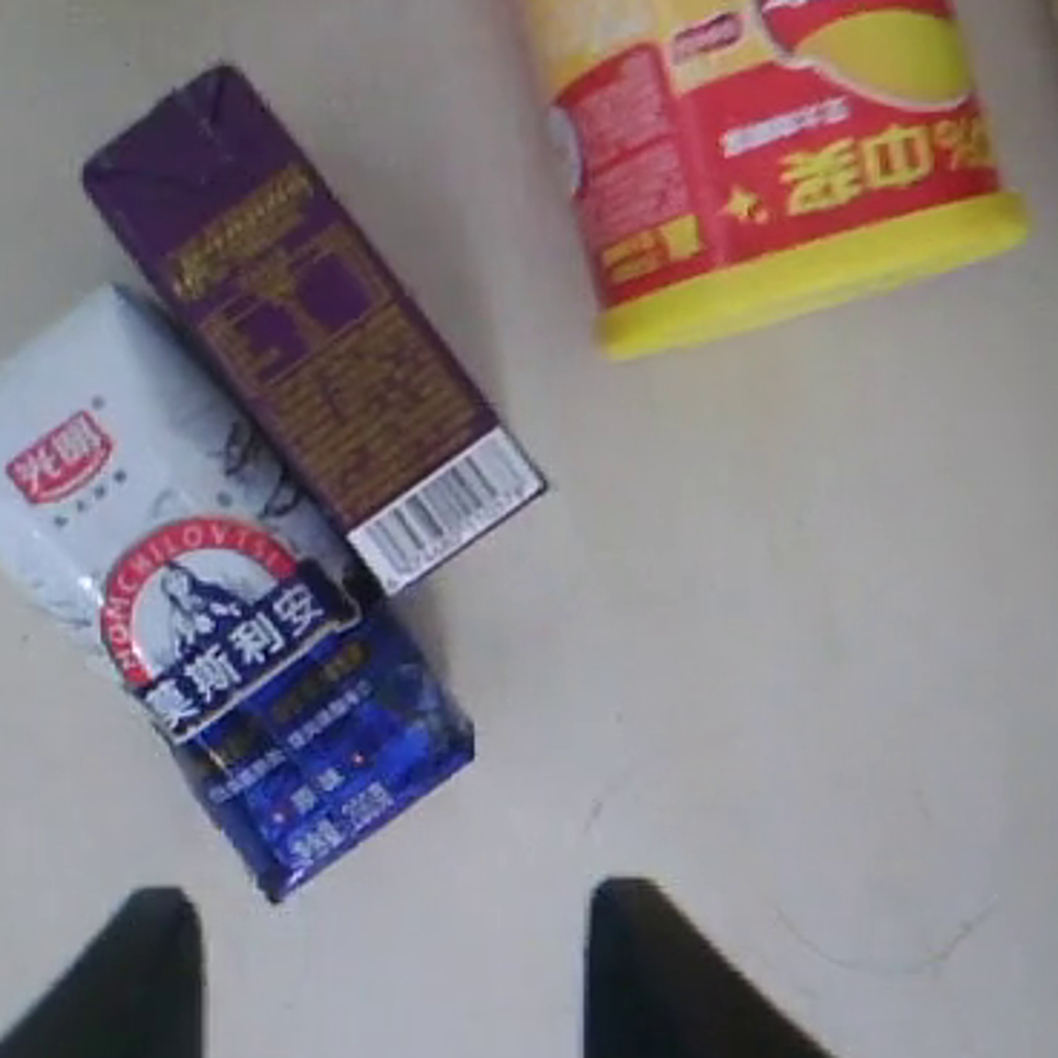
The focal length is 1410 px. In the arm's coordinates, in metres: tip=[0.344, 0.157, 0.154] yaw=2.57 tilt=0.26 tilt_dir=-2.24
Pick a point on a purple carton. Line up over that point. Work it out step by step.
Purple carton: pixel (306, 320)
Going straight down, the gripper lands at: (367, 729)
Error right in the image ~ -0.011 m
Error up in the image ~ 0.065 m
Image right, in the arm's axes = (cos(yaw), sin(yaw)) = (cos(2.57), sin(2.57)) = (-0.841, 0.541)
Image up, in the arm's axes = (-sin(yaw), cos(yaw)) = (-0.541, -0.841)
Move = error right * image right + error up * image up = -0.011 * (-0.841, 0.541) + 0.065 * (-0.541, -0.841) = (-0.026, -0.061) m
Goal = tip + move = (0.344, 0.157) + (-0.026, -0.061) = (0.318, 0.096) m
Distance to move = sqrt((-0.026)**2 + (-0.061)**2) = 0.066 m
Lined up before the move (within 0.02 m)? 0.066 >= 0.02, so no
